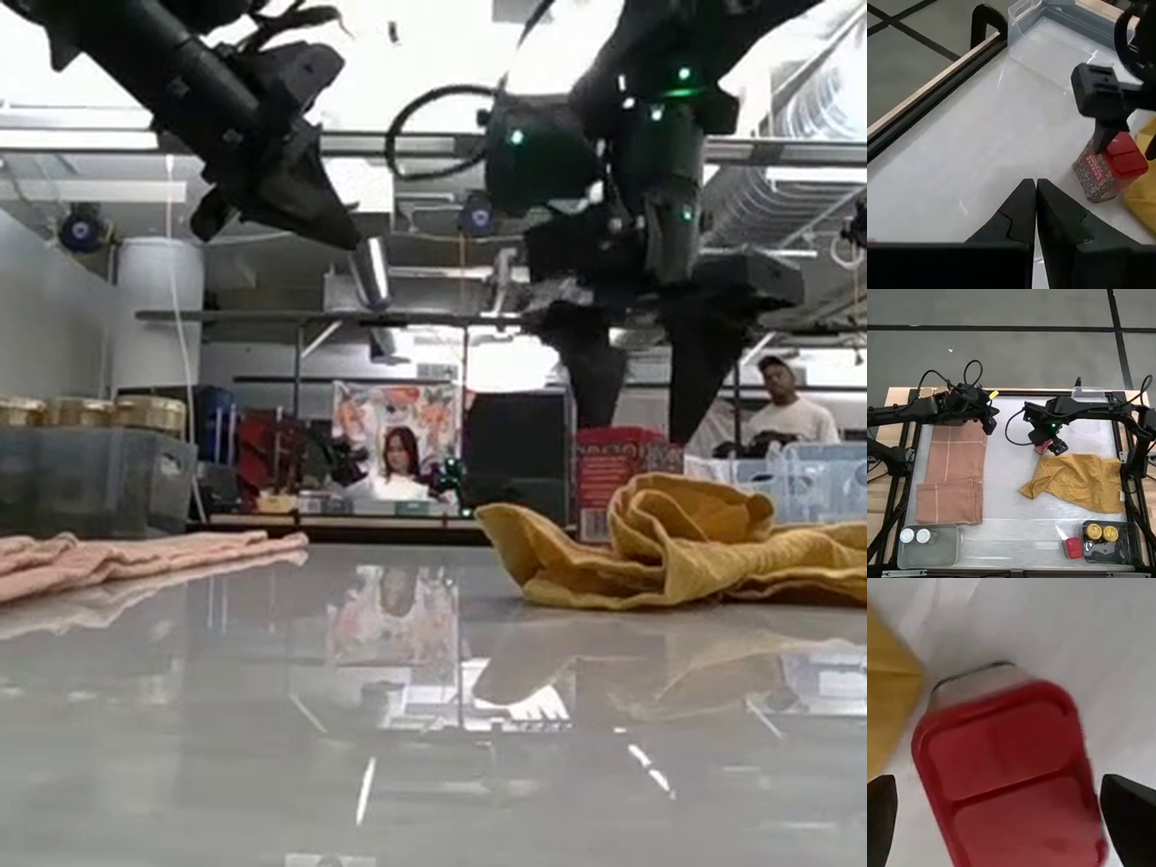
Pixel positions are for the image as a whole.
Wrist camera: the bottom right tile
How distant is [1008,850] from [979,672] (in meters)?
0.090

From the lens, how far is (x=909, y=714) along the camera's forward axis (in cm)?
16.3

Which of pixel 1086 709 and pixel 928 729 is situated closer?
pixel 928 729

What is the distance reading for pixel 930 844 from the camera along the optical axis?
192mm

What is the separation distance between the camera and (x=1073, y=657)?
18.4 cm

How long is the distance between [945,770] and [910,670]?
7.6cm

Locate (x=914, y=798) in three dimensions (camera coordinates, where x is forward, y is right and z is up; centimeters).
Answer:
(18.5, -5.2, -4.1)

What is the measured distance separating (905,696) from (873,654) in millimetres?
23

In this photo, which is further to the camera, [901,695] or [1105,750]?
[1105,750]

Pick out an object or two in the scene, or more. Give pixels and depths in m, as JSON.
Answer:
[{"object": "lid", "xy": [1007, 788], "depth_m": 0.104}]

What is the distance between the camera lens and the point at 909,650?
0.168 m

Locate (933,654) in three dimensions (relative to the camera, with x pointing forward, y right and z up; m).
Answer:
(0.171, -0.038, 0.033)

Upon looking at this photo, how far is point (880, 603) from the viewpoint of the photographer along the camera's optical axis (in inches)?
6.35

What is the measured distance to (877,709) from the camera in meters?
0.157

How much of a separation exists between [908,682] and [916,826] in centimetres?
8.1

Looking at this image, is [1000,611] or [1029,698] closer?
[1029,698]

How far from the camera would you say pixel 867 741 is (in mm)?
158

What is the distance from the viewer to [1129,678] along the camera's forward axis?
0.192 metres
